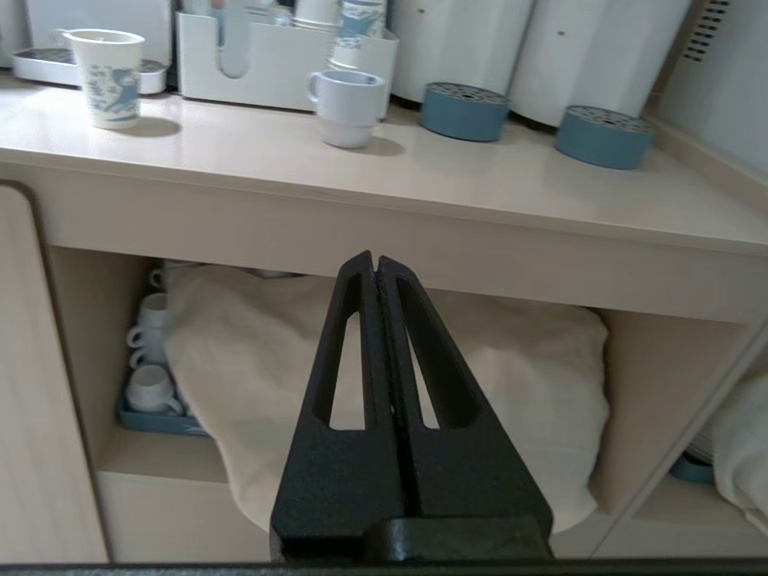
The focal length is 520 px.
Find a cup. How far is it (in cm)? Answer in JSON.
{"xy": [107, 49], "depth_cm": 51.8}
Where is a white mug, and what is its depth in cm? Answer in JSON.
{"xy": [150, 386], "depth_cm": 82.5}
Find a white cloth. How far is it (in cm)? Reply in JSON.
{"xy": [246, 318], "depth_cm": 81.2}
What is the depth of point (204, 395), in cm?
78.9
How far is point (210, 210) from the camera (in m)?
0.526
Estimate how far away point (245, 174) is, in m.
0.509
